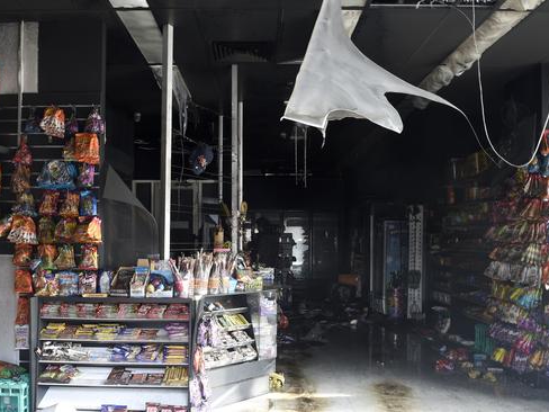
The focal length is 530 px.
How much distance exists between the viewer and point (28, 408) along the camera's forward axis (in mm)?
4124

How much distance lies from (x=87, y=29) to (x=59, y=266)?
2081mm

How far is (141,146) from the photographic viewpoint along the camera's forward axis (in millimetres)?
10042

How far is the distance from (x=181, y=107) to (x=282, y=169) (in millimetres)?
7493

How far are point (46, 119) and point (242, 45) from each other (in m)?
2.15

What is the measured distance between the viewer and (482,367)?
6.55 m

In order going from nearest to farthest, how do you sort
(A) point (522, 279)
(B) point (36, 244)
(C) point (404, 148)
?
(B) point (36, 244), (A) point (522, 279), (C) point (404, 148)

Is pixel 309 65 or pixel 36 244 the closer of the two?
pixel 309 65

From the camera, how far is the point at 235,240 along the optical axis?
6636 mm

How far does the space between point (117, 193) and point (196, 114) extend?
152 inches

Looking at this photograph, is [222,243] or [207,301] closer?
[207,301]

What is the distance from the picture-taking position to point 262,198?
14.0 metres

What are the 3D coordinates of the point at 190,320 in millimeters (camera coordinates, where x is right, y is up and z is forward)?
(-664, -903, 4162)

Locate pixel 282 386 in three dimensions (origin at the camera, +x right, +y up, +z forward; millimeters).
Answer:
(85, -1890, 5559)

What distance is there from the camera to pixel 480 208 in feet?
25.2

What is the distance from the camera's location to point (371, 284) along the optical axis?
11.3m

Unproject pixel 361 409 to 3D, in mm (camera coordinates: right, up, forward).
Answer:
(809, -1894, 4992)

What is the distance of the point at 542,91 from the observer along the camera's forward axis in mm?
5874

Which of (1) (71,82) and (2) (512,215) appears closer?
(1) (71,82)

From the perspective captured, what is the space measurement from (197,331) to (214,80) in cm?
356

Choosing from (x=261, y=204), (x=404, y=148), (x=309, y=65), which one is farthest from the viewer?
(x=261, y=204)

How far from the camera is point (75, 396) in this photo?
13.5 ft

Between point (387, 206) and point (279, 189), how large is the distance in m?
3.66
